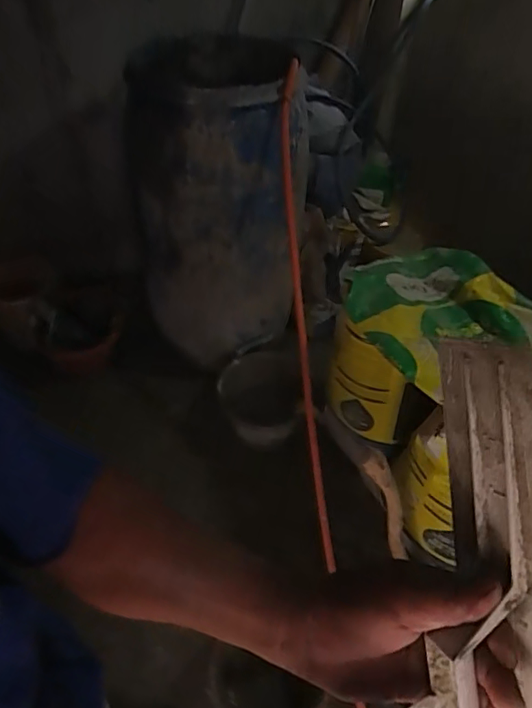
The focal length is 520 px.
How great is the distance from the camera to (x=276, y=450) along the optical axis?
1.624 meters

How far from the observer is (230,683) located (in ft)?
3.688

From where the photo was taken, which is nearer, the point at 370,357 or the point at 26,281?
the point at 370,357

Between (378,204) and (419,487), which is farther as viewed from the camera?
(378,204)

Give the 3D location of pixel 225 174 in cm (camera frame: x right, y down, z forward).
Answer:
(-10.0, -44.7, 129.2)

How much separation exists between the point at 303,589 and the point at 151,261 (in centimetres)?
140.8

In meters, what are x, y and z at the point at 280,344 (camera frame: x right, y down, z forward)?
(0.047, -0.029, 1.648)

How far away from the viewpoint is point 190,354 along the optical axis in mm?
1692

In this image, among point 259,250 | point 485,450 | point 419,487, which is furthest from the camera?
point 259,250

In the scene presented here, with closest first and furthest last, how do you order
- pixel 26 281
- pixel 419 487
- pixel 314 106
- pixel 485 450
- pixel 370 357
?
pixel 485 450, pixel 419 487, pixel 370 357, pixel 26 281, pixel 314 106

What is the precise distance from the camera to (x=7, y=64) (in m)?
1.665

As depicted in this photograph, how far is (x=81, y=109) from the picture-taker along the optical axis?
154.7 centimetres

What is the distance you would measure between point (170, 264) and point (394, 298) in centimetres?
73.3

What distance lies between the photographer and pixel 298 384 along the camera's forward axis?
1.636m

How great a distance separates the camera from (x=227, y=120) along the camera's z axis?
117.9cm

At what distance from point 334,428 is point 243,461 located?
324 millimetres

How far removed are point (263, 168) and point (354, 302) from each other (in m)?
0.410

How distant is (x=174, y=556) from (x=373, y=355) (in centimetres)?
94.0

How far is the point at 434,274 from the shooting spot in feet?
4.150

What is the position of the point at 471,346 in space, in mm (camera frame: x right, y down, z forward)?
(120, -5, 304)

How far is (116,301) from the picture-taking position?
1.670m

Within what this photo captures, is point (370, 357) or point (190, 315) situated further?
point (190, 315)

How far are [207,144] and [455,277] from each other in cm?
67.1
